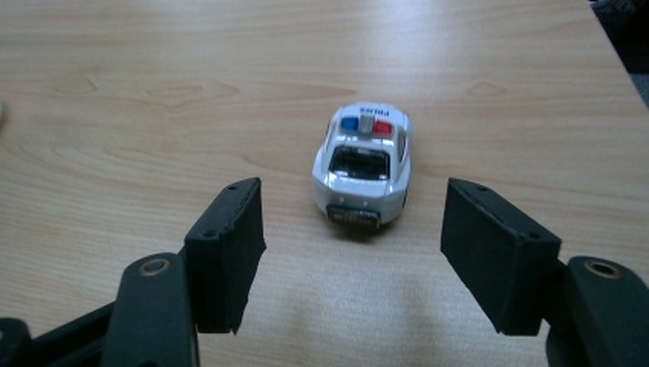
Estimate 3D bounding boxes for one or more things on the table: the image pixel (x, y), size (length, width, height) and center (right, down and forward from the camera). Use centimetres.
- white toy police car: [362, 167]; [6.3, 3.8, 3.9]; [1.8, -1.3, 14.7] cm

